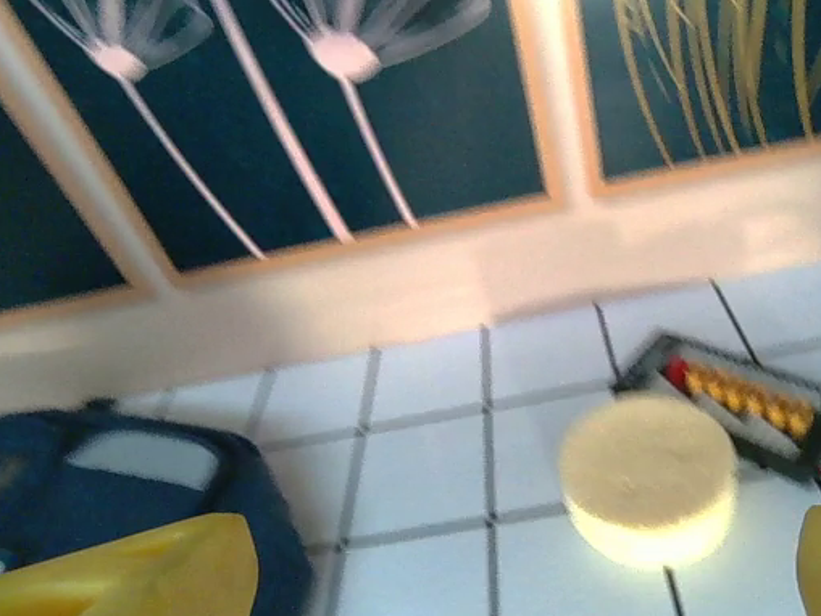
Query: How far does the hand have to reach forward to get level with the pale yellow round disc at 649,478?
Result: 215 mm.
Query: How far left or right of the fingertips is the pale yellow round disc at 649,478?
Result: Right: 78 mm.
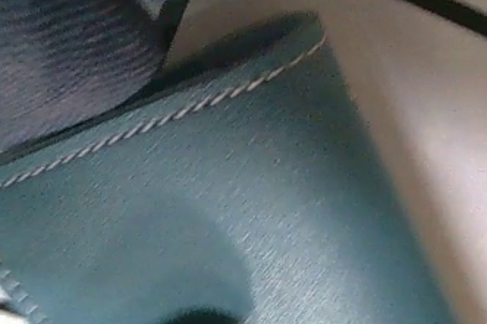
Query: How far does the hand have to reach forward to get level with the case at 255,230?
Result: 8 mm.
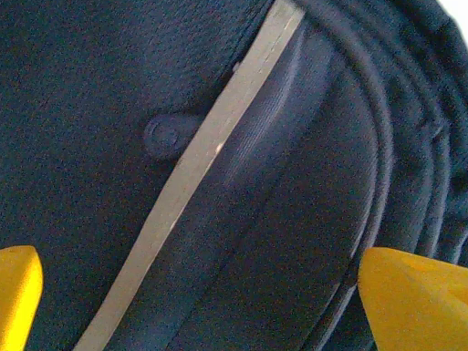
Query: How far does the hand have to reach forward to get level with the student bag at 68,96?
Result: 46 mm.
